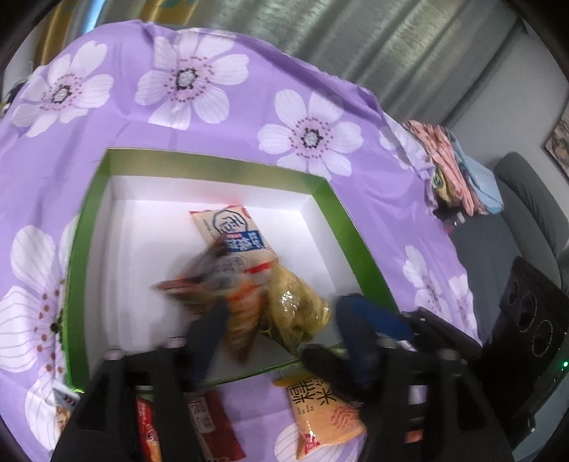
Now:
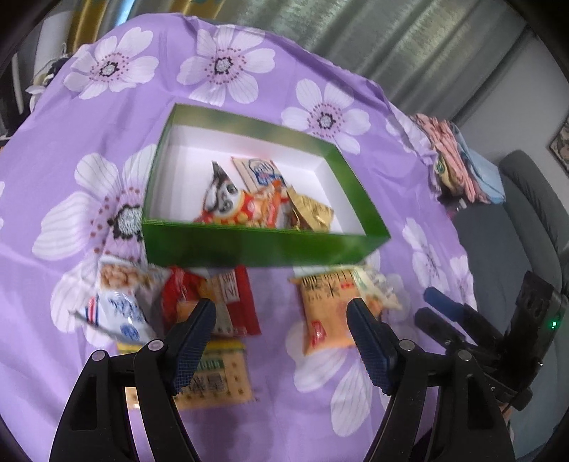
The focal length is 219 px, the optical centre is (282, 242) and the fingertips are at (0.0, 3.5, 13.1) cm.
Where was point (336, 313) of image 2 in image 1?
[331, 420]
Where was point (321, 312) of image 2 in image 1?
[314, 422]
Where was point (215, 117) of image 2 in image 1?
[164, 161]
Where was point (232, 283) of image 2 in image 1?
[204, 414]
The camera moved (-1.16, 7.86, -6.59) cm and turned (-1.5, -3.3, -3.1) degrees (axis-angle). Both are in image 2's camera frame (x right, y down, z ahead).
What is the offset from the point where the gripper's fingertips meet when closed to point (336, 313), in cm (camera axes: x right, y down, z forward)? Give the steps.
Same point in image 1: (331, 420)
Lens distortion: too large to triangulate
Depth by eye ≈ 20.1 cm
Right of the camera ≈ 5.2 cm
Down from the camera ≈ 6.8 cm
From the fingertips = (right, down, depth) − fingertips = (5.2, 6.8, 20.1) − (0.0, 3.5, 13.1) = (5.2, 3.3, 7.0) cm
Between the fingers? no
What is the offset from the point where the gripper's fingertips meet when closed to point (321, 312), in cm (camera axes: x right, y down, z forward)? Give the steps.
Same point in image 1: (314, 422)
Lens distortion: too large to triangulate
Depth by eye ≈ 19.8 cm
Right of the camera ≈ 3.7 cm
Down from the camera ≈ 6.6 cm
From the fingertips = (right, down, depth) − fingertips = (3.7, 6.6, 19.8) − (0.0, 3.5, 13.1) = (3.7, 3.1, 6.7) cm
Between the fingers? no
